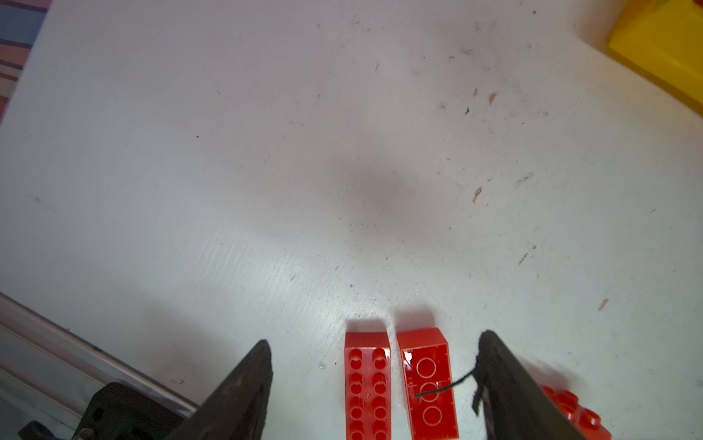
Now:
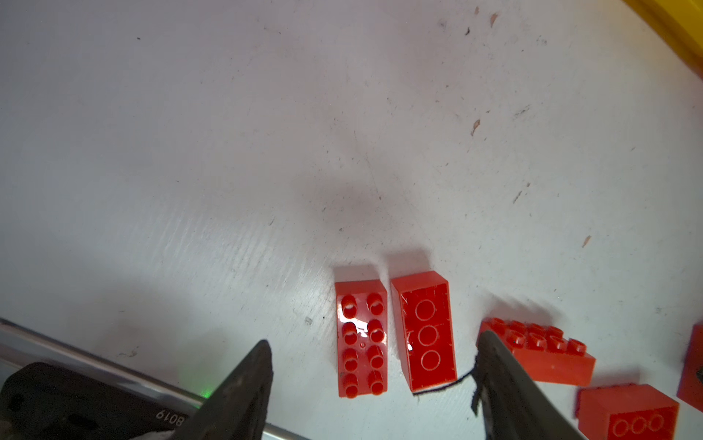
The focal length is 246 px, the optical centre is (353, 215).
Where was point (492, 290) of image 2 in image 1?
hidden
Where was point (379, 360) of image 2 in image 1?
[382, 411]
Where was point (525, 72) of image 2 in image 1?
[526, 142]
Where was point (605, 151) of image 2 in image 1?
[620, 214]
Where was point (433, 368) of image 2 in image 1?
[435, 424]
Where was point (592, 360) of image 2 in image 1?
[608, 435]
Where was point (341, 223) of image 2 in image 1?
[351, 280]
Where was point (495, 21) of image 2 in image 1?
[493, 99]
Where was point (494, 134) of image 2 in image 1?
[497, 200]
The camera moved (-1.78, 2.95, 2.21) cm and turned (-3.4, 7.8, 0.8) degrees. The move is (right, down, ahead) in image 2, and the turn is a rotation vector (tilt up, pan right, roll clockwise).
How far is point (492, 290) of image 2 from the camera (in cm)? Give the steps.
Match in image 1: hidden, so can't triangulate
Depth ≈ 18.1 cm
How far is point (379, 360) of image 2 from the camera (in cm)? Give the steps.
Match in image 1: (382, 411)
Lens distortion: small, but non-square pixels can throw off triangulation
Depth ≈ 15.3 cm
